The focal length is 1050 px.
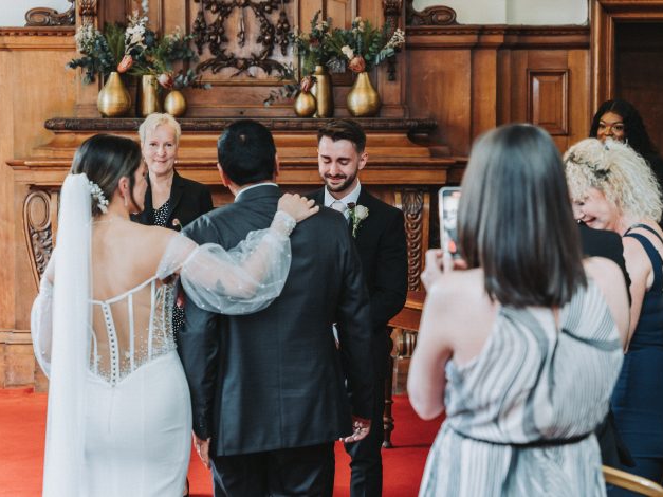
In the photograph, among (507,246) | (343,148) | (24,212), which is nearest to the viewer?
(507,246)

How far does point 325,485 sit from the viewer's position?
122 inches

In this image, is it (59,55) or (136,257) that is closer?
(136,257)

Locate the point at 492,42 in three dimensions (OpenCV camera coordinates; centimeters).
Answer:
(105, -135, 692)

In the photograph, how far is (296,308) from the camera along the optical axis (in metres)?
2.95

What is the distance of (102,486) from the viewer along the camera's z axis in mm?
2961

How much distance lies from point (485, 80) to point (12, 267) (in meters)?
3.37

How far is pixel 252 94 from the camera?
705 centimetres

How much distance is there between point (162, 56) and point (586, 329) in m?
5.29

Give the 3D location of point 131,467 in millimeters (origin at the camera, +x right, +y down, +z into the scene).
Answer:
(-560, 615, 2941)

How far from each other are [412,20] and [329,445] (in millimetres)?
4426

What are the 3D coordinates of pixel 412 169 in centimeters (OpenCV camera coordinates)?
(50, -49, 653)

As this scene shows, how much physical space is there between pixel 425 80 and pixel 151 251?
4415 mm

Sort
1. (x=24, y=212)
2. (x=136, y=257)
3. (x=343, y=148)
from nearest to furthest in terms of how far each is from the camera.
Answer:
1. (x=136, y=257)
2. (x=343, y=148)
3. (x=24, y=212)

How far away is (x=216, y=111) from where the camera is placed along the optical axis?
23.0 feet

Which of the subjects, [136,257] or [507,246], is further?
[136,257]

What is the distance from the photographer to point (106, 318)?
9.49 feet

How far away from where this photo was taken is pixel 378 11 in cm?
690

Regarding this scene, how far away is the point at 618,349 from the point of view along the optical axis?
2.02 m

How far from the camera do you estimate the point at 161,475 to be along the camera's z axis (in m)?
2.96

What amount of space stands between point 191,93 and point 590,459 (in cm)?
540

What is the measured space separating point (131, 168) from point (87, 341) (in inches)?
19.5

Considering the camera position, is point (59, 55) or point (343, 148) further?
point (59, 55)
